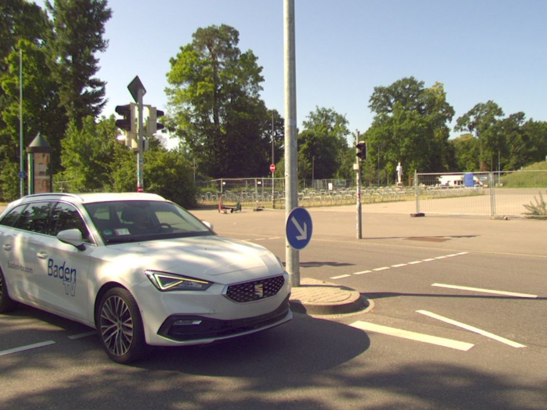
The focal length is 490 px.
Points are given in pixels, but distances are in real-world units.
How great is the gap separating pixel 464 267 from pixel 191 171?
85.1 ft

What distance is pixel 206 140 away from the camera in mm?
61699

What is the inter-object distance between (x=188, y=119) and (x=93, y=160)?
23.5m

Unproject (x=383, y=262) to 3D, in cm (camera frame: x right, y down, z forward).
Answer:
(229, 116, 1039)

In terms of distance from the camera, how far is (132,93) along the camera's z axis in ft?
32.0

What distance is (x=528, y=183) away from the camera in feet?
233

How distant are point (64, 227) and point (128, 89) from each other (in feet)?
17.4

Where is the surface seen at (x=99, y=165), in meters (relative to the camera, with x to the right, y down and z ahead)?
(-12.62, -2.81, 35.01)

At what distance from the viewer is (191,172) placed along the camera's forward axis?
33.6 metres

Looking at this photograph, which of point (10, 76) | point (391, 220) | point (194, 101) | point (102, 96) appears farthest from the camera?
point (194, 101)

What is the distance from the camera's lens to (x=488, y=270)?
30.5ft

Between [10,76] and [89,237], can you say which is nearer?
[89,237]

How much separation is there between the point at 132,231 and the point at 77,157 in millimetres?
36464

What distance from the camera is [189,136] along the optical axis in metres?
62.3

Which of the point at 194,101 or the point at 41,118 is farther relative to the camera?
the point at 194,101

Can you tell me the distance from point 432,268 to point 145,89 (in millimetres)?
6790

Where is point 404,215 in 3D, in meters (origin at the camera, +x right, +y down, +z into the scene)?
(6.47, 0.49, 24.46)

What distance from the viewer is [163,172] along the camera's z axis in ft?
107

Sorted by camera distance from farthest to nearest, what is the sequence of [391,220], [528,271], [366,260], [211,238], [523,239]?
[391,220]
[523,239]
[366,260]
[528,271]
[211,238]

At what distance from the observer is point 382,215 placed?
25.0m

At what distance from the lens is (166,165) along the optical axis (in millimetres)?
32809

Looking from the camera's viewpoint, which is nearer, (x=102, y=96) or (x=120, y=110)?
(x=120, y=110)

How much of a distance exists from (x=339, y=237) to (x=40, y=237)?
1281cm
